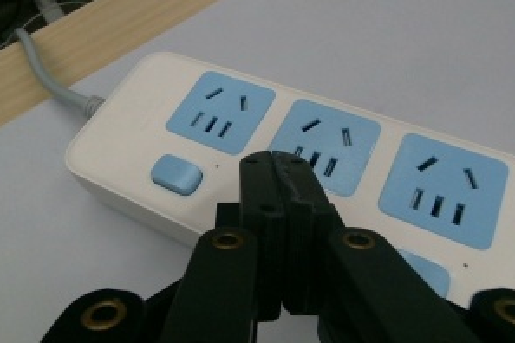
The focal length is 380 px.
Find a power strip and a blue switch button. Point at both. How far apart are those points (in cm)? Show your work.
Power strip: at (137, 158), depth ≈ 14.2 cm
Blue switch button: at (176, 175), depth ≈ 13.3 cm
Gap across the image ≈ 1.7 cm
Depth gap = 14.2 - 13.3 = 0.9 cm
Total distance = √(gap across the image² + depth gap²) = √(1.7² + 0.9²) = 1.9 cm
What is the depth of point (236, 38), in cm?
21.4
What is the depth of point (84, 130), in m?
0.15
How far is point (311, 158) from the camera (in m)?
0.14
